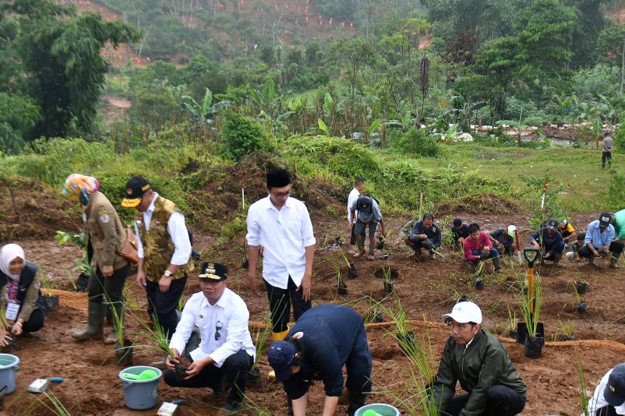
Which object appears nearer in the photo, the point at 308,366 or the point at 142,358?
the point at 308,366

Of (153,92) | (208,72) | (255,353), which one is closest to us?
(255,353)

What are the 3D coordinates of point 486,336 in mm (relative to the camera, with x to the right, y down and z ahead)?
(1182, 874, 4479)

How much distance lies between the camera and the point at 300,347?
4302mm

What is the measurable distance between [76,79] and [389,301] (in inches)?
622

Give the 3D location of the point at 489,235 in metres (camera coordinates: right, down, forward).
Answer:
(2.72, 0.42, 10.12)

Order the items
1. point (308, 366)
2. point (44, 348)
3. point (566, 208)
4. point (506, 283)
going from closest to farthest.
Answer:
point (308, 366)
point (44, 348)
point (506, 283)
point (566, 208)

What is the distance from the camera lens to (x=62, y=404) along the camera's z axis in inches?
201

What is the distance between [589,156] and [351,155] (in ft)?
31.8

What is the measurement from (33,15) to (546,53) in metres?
20.7

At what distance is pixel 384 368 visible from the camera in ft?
19.4

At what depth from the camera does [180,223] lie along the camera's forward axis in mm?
5603

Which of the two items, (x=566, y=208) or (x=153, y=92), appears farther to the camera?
(x=153, y=92)

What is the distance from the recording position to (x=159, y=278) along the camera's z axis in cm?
580

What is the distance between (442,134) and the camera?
25.4 metres

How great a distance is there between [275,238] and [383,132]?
64.2 ft

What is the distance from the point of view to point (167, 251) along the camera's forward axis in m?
5.71

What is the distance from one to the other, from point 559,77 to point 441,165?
14.1 meters

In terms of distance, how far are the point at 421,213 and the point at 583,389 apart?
9.24 meters

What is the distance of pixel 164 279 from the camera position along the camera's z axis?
5586 mm

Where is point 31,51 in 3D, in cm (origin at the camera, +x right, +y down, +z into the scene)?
(-879, -492, 2102)

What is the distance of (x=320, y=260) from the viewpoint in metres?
10.7

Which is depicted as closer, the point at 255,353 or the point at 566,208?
the point at 255,353
